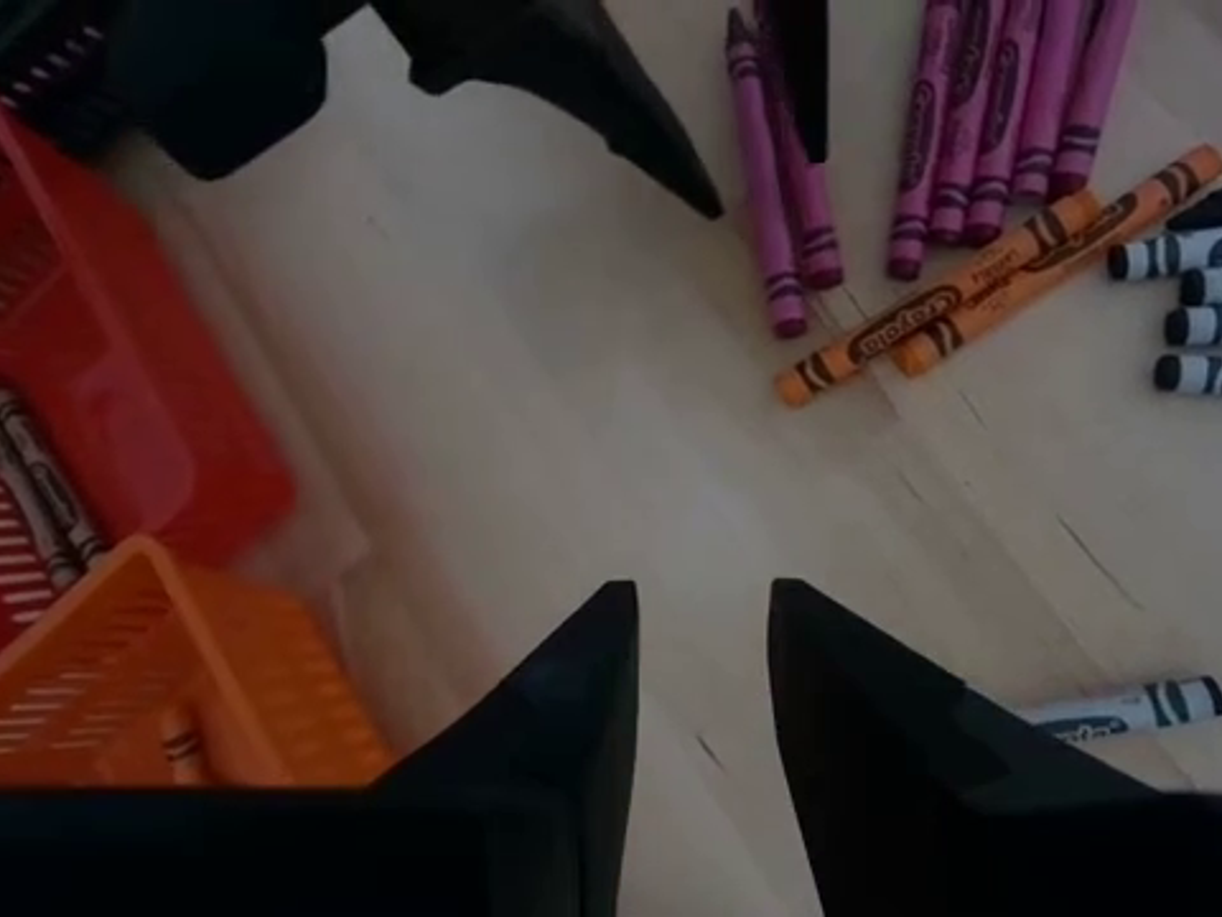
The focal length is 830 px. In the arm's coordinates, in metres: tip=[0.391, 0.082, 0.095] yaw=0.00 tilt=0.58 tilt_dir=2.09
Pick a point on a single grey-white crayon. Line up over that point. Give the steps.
Single grey-white crayon: at (1118, 706)
Spot straight below the gripper: (796, 590)
Offset right in the picture ≈ 0.070 m
Offset up in the picture ≈ -0.025 m
Picture right, in the arm's axes = (cos(yaw), sin(yaw)) = (cos(0.00), sin(0.00)) = (1.000, 0.000)
Picture up, in the arm's axes = (-sin(yaw), cos(yaw)) = (0.000, 1.000)
Move = offset right × picture right + offset up × picture up = 0.070 × (1.000, 0.000) + (-0.025) × (0.000, 1.000) = (0.070, -0.025) m
Target = tip + move = (0.391, 0.082) + (0.070, -0.025) = (0.461, 0.057) m
Distance to move = √(0.070² + (-0.025)²) = 0.074 m
Lined up already (within 0.02 m)? 0.074 ≥ 0.02, so no
